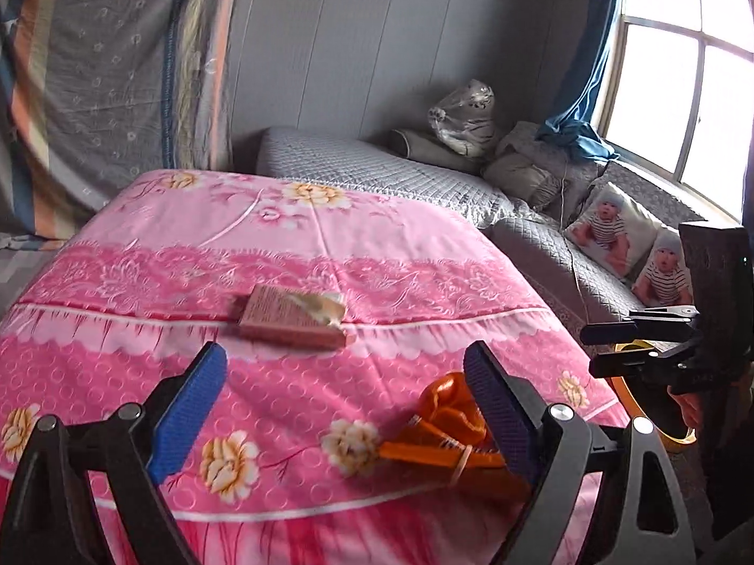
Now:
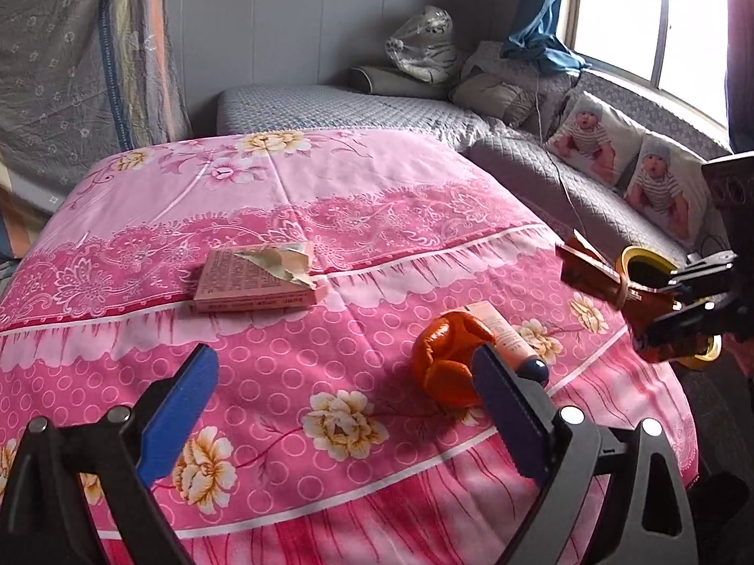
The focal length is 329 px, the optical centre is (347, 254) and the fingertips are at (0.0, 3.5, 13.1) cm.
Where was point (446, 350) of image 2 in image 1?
[449, 400]
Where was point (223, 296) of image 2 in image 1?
[266, 326]
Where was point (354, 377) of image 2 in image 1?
[368, 412]
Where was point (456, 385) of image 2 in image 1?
[454, 428]
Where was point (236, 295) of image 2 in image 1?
[277, 327]
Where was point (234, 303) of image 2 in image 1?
[275, 333]
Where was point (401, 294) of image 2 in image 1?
[415, 352]
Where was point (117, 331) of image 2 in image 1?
[160, 334]
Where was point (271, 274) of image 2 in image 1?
[311, 316]
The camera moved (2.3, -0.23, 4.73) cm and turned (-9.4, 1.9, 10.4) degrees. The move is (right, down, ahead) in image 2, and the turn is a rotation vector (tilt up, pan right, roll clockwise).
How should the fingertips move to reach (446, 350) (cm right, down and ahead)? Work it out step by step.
In image 1: (449, 400)
Lens distortion: too large to triangulate
Depth ≈ 20.1 cm
Right of the camera ≈ 6.5 cm
Down from the camera ≈ 6.3 cm
Offset = (right, down, depth) - fingertips = (6.5, 6.3, 20.1) - (0.0, 3.5, 13.1) = (6.5, 2.8, 7.0) cm
Is that point where the fingertips would close? no
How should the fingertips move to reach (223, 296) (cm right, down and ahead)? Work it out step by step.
In image 1: (266, 326)
Lens distortion: too large to triangulate
Depth ≈ 24.0 cm
Right of the camera ≈ -9.5 cm
Down from the camera ≈ 3.2 cm
Offset = (right, down, depth) - fingertips = (-9.5, 3.2, 24.0) - (0.0, 3.5, 13.1) = (-9.5, -0.3, 10.9) cm
Is that point where the fingertips would close? no
